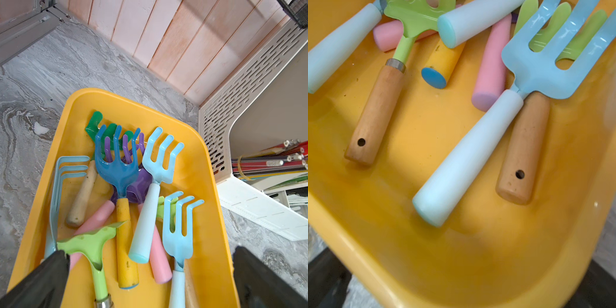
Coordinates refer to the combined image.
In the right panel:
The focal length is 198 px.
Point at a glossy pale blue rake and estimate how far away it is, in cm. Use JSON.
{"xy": [540, 71], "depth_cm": 14.2}
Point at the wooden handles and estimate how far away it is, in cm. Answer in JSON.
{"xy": [377, 114], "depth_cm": 14.9}
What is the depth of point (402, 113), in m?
0.173
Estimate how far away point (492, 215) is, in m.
0.131
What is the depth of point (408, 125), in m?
0.167
